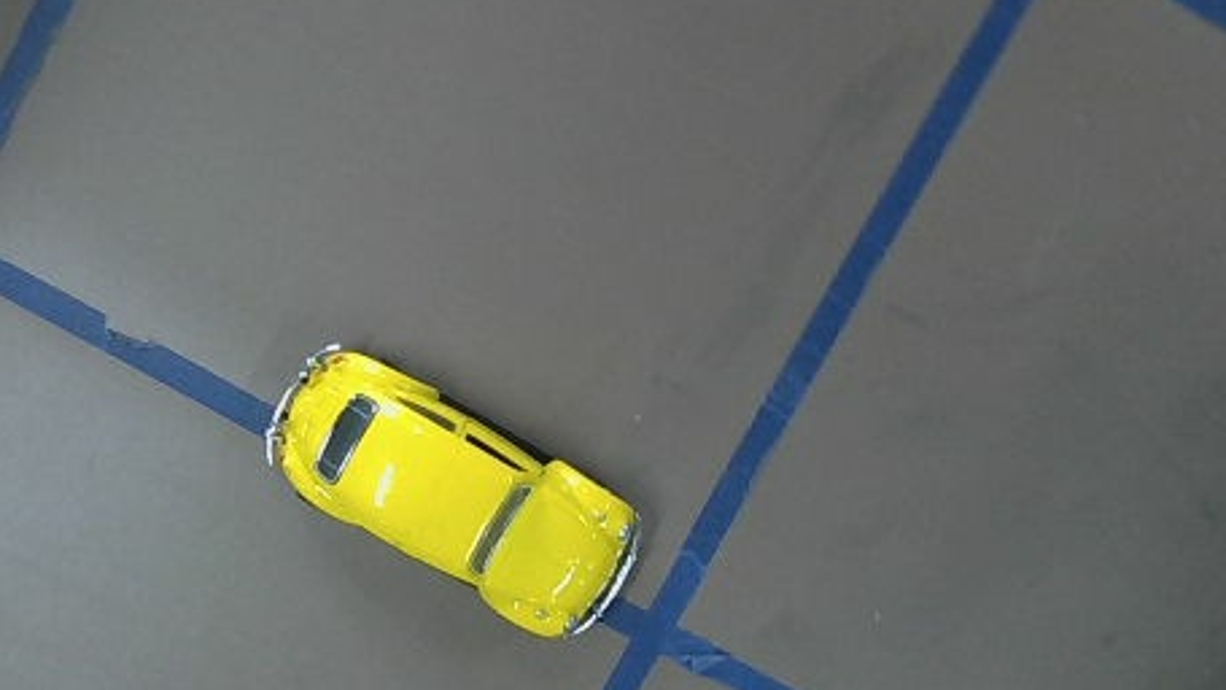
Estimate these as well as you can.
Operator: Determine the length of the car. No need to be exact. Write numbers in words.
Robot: four inches
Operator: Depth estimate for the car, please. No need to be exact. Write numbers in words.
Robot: fourteen inches
